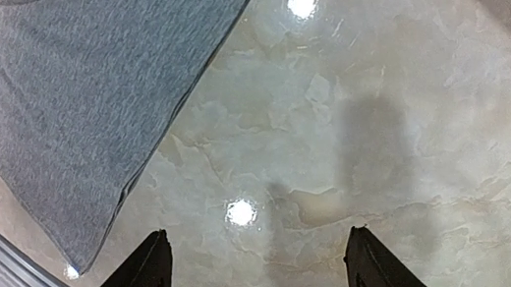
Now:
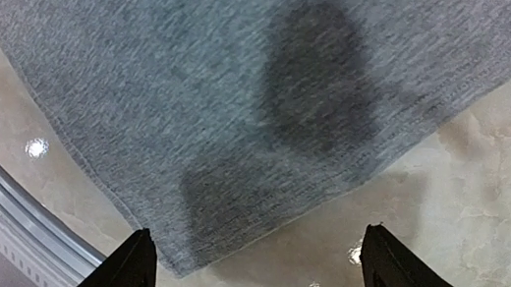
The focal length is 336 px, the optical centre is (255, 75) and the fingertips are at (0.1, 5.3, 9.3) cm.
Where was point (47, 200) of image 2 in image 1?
[18, 242]
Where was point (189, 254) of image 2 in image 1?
[80, 255]
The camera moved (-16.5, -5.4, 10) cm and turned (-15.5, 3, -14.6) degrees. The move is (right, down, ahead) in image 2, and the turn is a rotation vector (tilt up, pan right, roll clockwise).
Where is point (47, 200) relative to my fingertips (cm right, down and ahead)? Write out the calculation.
Match in image 1: (18, 242)
Lens distortion: too large to triangulate
Estimated depth ≈ 19.9 cm
Right of the camera ≈ -15.0 cm
Down from the camera ≈ 9.0 cm
Offset = (right, down, depth) − fingertips = (-15.0, 9.0, 19.9) − (0.1, 5.3, 9.3) = (-15.1, 3.7, 10.6) cm
If I closed now, would that point be between the fingertips? no
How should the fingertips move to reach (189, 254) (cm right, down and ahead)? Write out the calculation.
Match in image 1: (80, 255)
Lens distortion: too large to triangulate
Estimated depth ≈ 17.7 cm
Right of the camera ≈ -3.9 cm
Down from the camera ≈ 10.6 cm
Offset = (right, down, depth) − fingertips = (-3.9, 10.6, 17.7) − (0.1, 5.3, 9.3) = (-4.0, 5.3, 8.4) cm
If I closed now, would that point be between the fingertips? no
